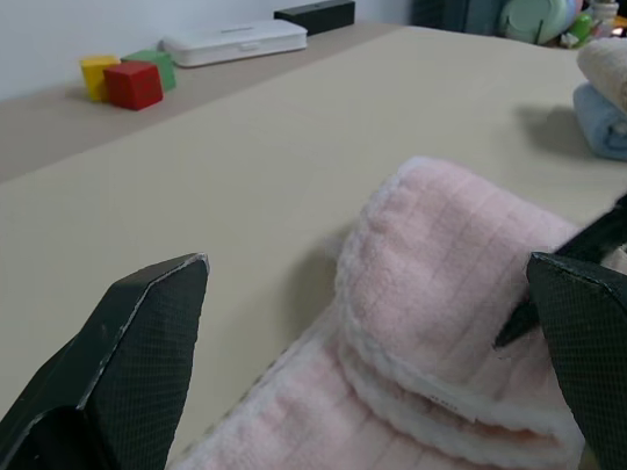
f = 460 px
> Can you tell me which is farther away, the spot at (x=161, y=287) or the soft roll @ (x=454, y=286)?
soft roll @ (x=454, y=286)
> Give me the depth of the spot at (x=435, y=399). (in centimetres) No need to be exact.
17
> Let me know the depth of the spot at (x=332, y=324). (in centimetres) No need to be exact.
22
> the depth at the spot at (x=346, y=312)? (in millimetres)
194
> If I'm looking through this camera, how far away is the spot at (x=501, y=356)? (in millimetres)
176
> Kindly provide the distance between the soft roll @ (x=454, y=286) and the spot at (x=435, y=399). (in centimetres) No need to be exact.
5
